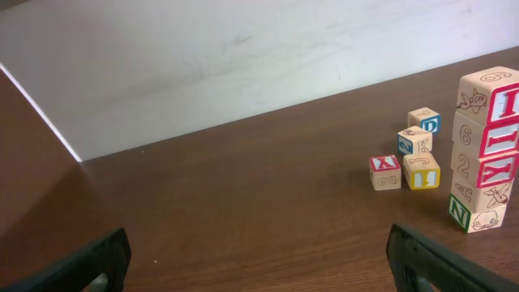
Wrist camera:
Prompt: fingertips to the yellow-marked block at 422,171, forward component along the gripper's pointing direction only?
Response: about 7.2 inches

Prompt: Does reaching the tower mean moving the hand left or right?
Response: right

Prompt: how far till the fingertips are even with the tower
Response: about 4.2 inches

Prompt: In this picture, the red-marked block at 385,172 is left of the gripper or right?
Response: right

Prompt: Say how far the tool tip is from the green-lettered block at 475,216.
Response: about 9.5 inches

Prompt: Given the gripper's current pointing direction, how far ahead of the fingertips is the red-marked block at 385,172?
Response: about 7.7 inches

